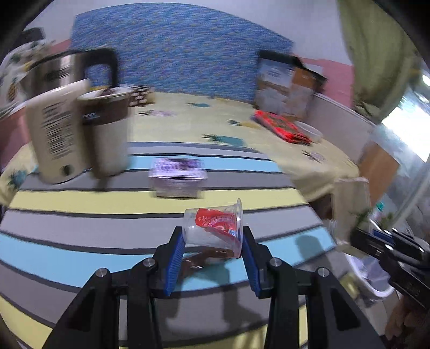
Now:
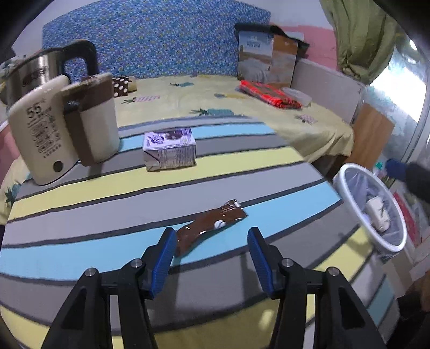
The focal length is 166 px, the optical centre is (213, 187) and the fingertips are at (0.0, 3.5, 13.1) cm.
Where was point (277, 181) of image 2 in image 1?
[275, 224]
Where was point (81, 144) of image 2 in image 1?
[92, 155]
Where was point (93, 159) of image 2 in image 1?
[102, 172]
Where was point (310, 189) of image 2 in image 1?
[306, 233]
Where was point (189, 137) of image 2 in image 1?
[198, 171]
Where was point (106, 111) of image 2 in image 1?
[120, 128]
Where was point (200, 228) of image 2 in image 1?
[200, 262]
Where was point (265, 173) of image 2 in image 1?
[266, 214]
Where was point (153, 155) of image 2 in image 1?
[161, 182]
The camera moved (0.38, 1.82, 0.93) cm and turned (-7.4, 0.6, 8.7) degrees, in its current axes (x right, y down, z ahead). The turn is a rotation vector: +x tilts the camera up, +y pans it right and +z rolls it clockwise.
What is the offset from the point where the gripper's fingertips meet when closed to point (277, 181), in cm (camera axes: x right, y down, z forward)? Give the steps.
Same point in image 1: (275, 224)
Lens distortion: too large to triangulate
Estimated depth ~ 22.4 cm
Right of the camera ~ 9.1 cm
Down from the camera ~ -0.9 cm
From the fingertips = (right, down, depth) - fingertips = (9.1, -0.9, 22.4) - (0.0, 3.5, 13.1) = (9.1, -4.4, 9.3) cm
Between the fingers? no
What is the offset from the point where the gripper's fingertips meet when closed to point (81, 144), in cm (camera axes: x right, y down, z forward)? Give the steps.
Same point in image 1: (92, 155)
Lens distortion: too large to triangulate
Estimated depth ~ 15.0 cm
Right of the camera ~ -16.2 cm
Down from the camera ~ -5.4 cm
From the fingertips = (right, down, depth) - fingertips = (-16.2, -5.4, 15.0) - (0.0, 3.5, 13.1) = (-16.2, -8.9, 1.9) cm
Between the fingers? no
